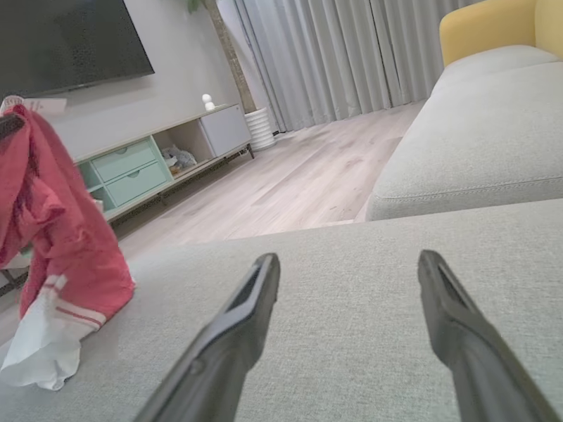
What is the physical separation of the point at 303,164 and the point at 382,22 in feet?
5.889

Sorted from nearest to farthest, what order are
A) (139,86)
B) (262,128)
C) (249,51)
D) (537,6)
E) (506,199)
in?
(506,199) → (537,6) → (139,86) → (262,128) → (249,51)

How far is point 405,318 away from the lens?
233 millimetres

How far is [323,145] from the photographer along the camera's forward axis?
2.811 m

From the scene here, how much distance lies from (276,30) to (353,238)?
3.823m

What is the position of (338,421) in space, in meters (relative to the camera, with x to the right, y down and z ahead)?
(0.032, 0.120, 0.186)

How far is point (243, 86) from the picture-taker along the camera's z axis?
3.409m

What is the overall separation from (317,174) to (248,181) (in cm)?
62.9

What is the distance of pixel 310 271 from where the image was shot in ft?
1.147

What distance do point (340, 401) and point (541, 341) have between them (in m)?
0.124

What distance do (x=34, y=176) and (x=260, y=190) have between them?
186.5cm

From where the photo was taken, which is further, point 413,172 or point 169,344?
point 413,172

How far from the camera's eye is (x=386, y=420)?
174mm

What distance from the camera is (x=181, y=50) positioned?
317.5 cm

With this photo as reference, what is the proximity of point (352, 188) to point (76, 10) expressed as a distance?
2.063 meters

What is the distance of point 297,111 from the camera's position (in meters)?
3.972

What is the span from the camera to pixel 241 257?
1.511 feet

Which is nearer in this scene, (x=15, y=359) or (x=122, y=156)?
(x=15, y=359)

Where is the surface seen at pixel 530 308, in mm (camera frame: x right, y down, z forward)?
(161, 63, 198)

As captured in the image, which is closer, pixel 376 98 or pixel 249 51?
pixel 376 98

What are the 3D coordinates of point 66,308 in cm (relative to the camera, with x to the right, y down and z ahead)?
(-21.1, 9.8, 37.5)

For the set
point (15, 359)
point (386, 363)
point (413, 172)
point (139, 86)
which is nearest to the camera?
point (386, 363)

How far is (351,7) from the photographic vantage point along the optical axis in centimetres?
328.7
